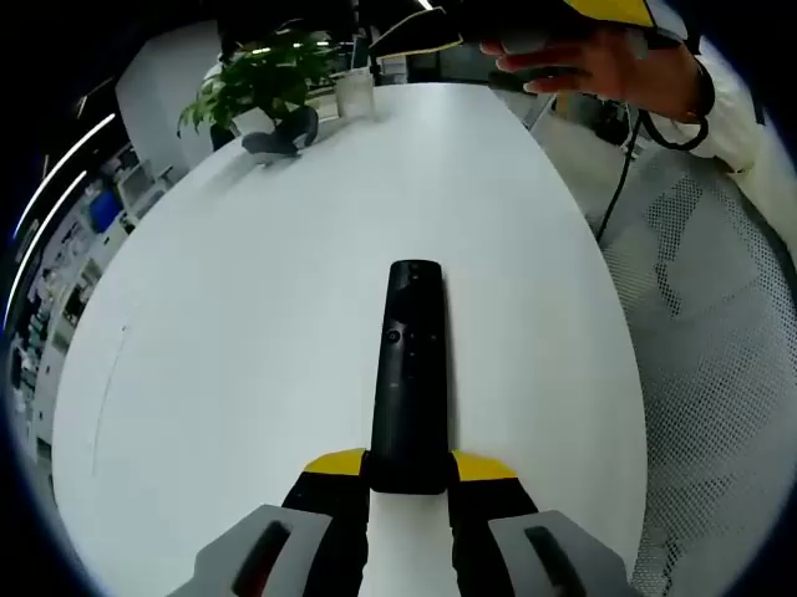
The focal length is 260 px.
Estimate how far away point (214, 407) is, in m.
0.153
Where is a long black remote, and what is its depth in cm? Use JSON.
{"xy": [407, 460], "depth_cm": 10.7}
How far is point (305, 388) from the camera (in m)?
0.159
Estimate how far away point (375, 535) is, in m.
0.108
